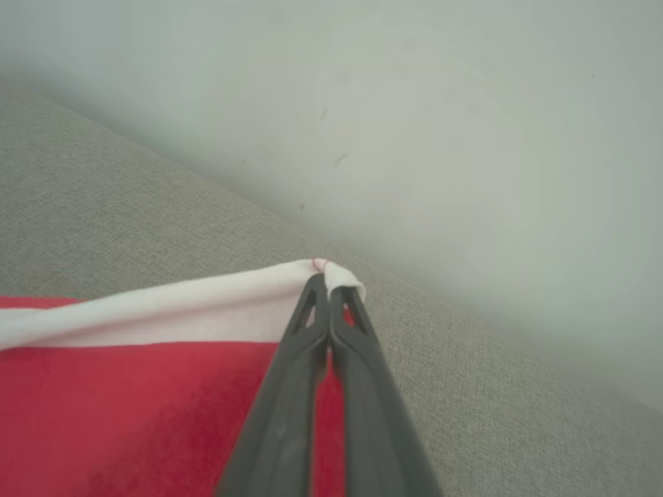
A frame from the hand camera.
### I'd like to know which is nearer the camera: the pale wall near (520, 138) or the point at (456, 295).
pale wall near (520, 138)

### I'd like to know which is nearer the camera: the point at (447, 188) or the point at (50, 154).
point at (50, 154)

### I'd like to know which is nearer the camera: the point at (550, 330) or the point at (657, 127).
point at (657, 127)

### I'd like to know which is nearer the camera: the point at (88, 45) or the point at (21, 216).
point at (21, 216)

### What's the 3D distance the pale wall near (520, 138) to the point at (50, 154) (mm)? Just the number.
374

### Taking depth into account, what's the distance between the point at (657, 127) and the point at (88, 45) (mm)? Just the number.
580

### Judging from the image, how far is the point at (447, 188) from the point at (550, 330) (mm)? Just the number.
216

